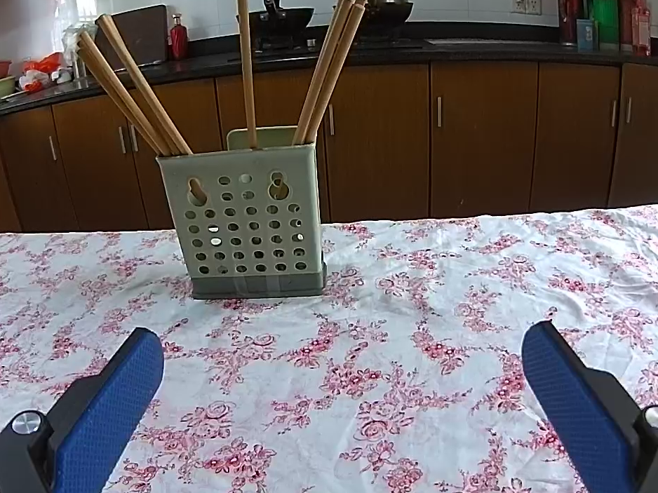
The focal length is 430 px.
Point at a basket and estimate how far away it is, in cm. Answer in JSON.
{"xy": [248, 228], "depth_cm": 35.0}
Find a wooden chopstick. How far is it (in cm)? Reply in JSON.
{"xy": [342, 10], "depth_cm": 25.2}
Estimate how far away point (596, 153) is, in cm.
147.1
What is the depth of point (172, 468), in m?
0.21
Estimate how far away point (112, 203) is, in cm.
156.3
